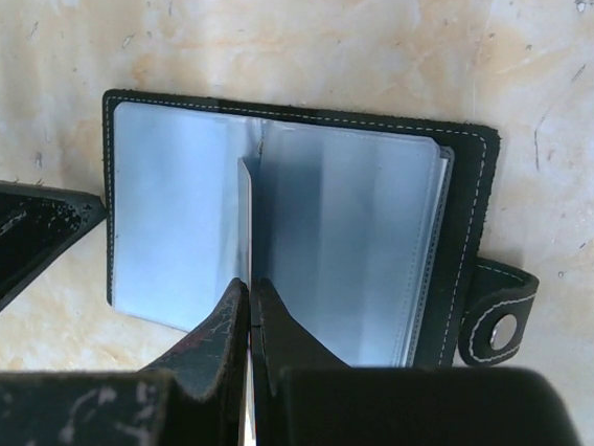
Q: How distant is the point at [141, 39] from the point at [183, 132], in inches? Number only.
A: 1.9
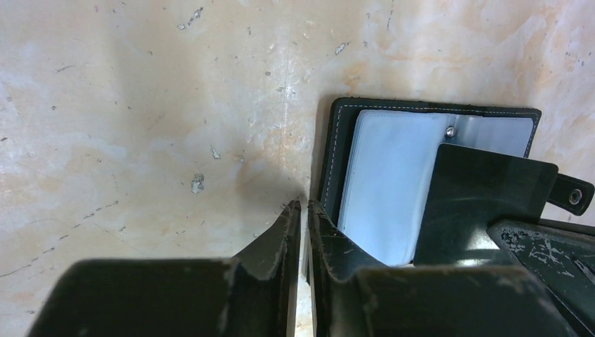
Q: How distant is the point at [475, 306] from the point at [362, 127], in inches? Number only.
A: 4.7
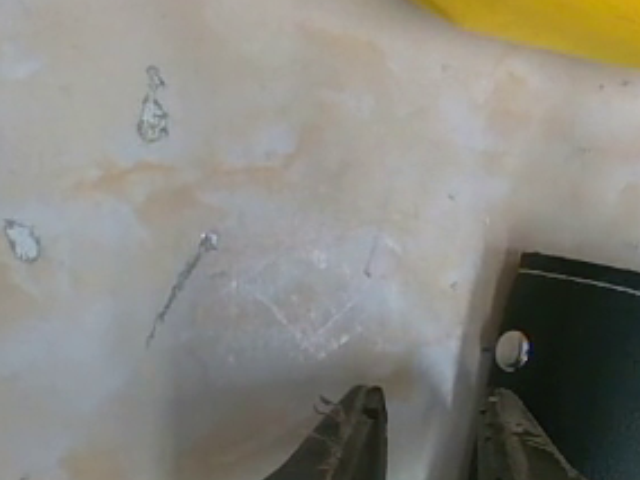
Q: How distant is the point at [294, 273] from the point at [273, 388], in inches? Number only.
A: 0.7
